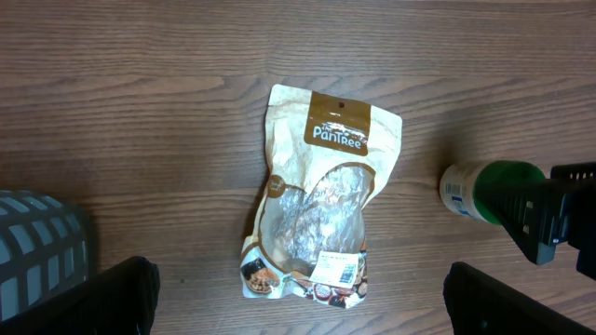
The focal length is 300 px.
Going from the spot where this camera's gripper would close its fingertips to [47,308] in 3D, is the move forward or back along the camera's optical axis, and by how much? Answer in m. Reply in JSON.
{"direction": "back", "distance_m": 0.034}

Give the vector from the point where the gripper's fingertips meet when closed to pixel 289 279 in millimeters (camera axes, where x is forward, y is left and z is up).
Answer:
(212, 10, -80)

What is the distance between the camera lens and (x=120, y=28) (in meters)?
0.31

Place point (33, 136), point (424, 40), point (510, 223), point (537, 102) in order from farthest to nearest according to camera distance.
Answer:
point (537, 102) → point (424, 40) → point (33, 136) → point (510, 223)

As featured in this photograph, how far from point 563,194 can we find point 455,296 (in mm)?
186

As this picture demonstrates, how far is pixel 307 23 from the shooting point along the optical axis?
0.34m

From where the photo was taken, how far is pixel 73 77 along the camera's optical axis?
0.999 ft

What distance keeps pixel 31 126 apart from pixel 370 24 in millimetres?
376

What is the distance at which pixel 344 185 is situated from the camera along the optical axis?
31.1cm

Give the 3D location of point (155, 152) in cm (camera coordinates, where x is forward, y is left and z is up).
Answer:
(31.8, 15.3, 1.7)

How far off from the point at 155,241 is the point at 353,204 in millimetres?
214

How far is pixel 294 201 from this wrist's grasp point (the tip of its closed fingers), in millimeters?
211

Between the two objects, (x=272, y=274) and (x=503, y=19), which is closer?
(x=272, y=274)

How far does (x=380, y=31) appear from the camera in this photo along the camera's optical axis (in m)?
0.35

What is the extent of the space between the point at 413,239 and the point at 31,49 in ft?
1.50

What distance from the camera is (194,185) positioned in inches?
12.80

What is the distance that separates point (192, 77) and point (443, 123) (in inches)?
11.70

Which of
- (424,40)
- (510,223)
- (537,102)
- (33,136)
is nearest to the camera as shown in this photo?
(510,223)

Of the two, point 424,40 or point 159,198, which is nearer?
point 159,198

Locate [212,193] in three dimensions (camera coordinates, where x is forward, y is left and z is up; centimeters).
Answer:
(32.8, 9.5, -2.7)

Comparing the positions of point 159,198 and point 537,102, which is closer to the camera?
point 159,198

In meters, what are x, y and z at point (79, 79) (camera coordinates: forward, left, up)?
(0.305, 0.225, 0.091)

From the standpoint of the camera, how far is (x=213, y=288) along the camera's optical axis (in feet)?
1.09

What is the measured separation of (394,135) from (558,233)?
17.0cm

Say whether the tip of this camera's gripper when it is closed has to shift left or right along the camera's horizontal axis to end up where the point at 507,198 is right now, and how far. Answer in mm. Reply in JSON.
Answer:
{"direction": "right", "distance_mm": 183}

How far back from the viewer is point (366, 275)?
335mm

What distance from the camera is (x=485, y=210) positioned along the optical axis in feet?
0.96
